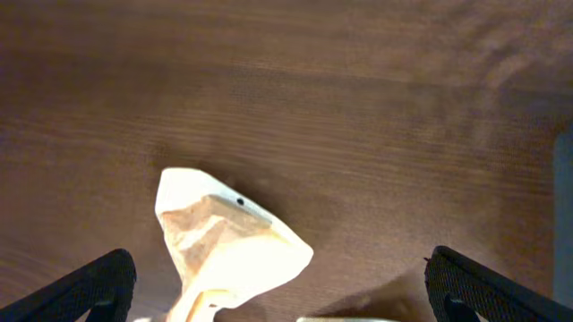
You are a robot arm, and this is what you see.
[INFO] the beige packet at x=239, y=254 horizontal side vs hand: left
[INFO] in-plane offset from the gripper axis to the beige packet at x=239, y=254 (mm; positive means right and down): (-38, 99)
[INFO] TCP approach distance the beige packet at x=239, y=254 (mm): 107
